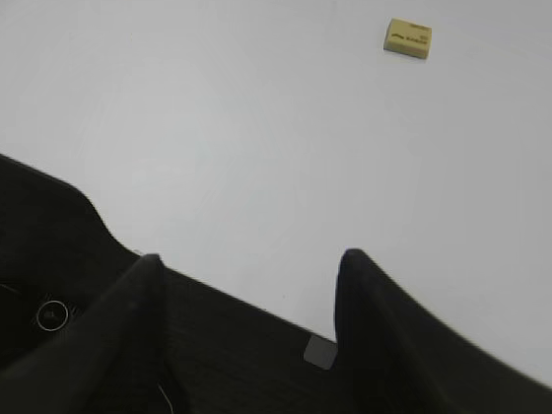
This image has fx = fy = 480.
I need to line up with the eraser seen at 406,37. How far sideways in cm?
11.8 centimeters right.
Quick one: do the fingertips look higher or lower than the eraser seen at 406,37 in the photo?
Lower.
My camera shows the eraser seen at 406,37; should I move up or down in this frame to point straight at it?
Up.
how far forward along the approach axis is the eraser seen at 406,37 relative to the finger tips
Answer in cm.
~27.3 centimeters.
